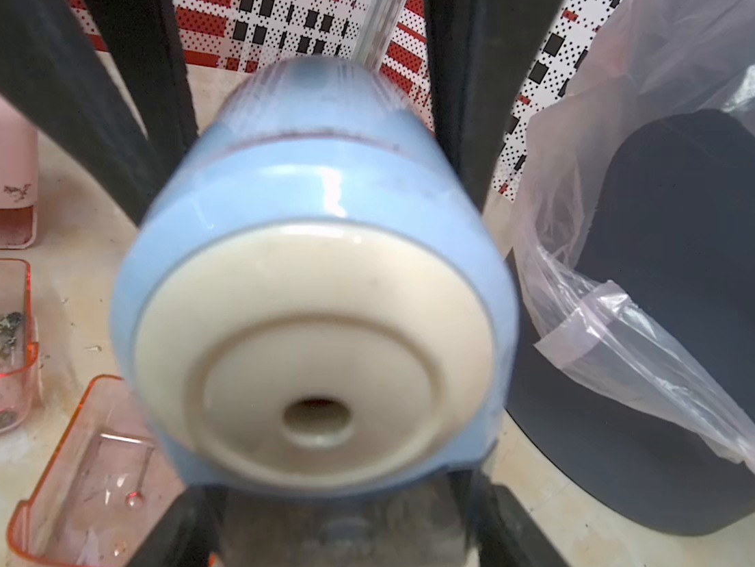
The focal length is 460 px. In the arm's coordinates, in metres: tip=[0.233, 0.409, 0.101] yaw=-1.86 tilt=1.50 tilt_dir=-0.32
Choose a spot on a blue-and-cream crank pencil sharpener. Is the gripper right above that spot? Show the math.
Blue-and-cream crank pencil sharpener: pixel (315, 316)
Where the gripper would land: below the image
Offset right in the image ≈ -0.024 m
Offset up in the image ≈ -0.014 m, after correcting for the viewing angle (in raw pixels, the point is above the landing spot)
Image right, in the arm's axes = (cos(yaw), sin(yaw)) = (cos(-1.86), sin(-1.86)) = (-0.285, -0.958)
Image up, in the arm's axes = (-sin(yaw), cos(yaw)) = (0.958, -0.285)
Move = offset right · image right + offset up · image up = -0.024 · (-0.285, -0.958) + (-0.014) · (0.958, -0.285) = (-0.007, 0.027) m
Goal = tip + move = (0.233, 0.409) + (-0.007, 0.027) = (0.226, 0.436) m
Distance to move = √((-0.007)² + 0.027²) = 0.028 m
Lined up (within 0.02 m)? 0.028 ≥ 0.02, so no
